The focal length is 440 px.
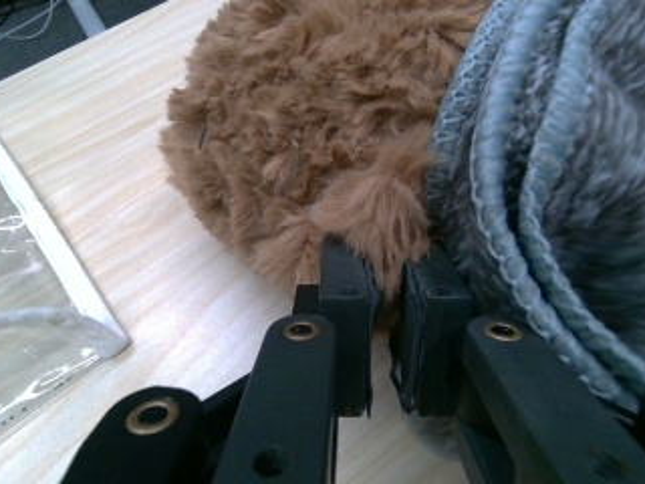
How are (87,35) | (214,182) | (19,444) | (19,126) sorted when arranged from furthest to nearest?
1. (87,35)
2. (19,126)
3. (19,444)
4. (214,182)

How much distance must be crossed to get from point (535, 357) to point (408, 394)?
0.030m

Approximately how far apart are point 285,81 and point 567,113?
6.3 centimetres

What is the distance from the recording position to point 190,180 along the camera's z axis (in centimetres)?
14.3

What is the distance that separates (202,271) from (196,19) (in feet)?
0.682

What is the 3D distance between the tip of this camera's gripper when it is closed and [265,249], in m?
0.029

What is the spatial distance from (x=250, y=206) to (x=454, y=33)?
6.6 cm

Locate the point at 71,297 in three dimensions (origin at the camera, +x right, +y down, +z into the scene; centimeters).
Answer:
(-11.2, 2.5, 19.9)

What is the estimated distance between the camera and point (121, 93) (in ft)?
0.906

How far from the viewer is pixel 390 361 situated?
6.42 inches

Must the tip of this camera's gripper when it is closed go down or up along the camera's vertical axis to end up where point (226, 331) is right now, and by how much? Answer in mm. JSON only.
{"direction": "down", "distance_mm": 29}

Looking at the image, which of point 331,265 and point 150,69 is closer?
point 331,265

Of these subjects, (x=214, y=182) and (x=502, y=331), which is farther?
(x=214, y=182)

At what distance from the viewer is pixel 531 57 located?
0.286 ft

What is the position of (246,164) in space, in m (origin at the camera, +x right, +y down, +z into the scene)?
(-0.020, -0.021, 0.118)

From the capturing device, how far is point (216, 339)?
0.588 ft

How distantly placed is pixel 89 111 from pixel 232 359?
0.628ft

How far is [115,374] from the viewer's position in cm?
17.7

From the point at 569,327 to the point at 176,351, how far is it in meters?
0.150

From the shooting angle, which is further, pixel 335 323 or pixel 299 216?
pixel 299 216

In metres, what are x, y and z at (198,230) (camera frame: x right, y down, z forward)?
(-0.059, -0.005, 0.210)

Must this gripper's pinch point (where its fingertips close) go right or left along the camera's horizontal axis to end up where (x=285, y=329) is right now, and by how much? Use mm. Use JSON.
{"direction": "left", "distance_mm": 20}

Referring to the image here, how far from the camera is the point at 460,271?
0.086 m

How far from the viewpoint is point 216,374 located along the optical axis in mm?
172

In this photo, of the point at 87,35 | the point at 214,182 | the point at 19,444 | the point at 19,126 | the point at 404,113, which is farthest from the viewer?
the point at 87,35

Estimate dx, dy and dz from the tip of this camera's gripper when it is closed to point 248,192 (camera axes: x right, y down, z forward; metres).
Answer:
(-0.034, -0.021, 0.007)

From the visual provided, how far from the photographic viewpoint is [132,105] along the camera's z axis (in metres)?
0.268
